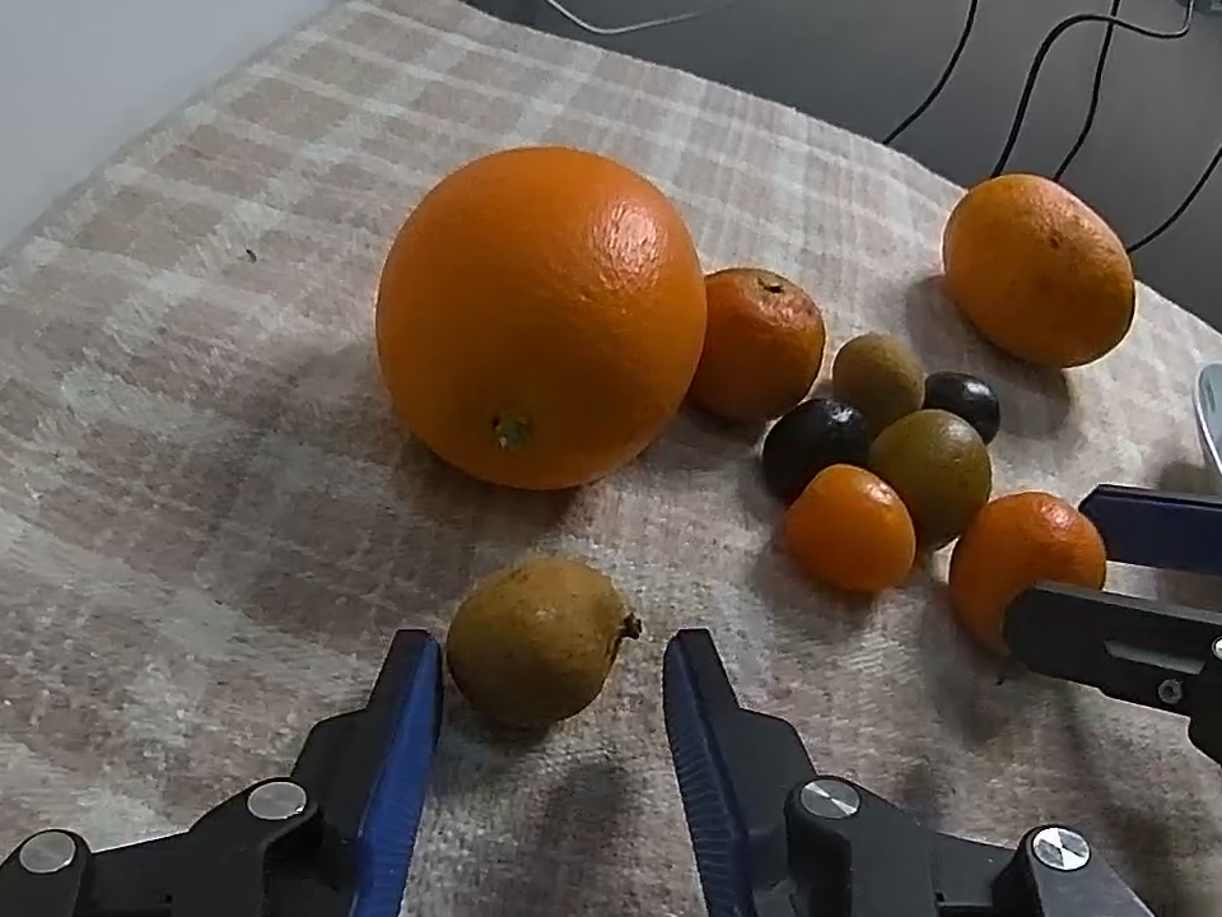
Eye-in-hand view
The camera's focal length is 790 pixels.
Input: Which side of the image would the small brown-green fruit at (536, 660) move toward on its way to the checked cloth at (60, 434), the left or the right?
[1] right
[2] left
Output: 2
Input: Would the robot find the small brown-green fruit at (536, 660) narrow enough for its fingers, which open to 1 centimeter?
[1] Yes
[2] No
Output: 2
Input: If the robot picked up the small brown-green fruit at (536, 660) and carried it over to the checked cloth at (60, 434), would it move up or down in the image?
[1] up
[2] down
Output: 1
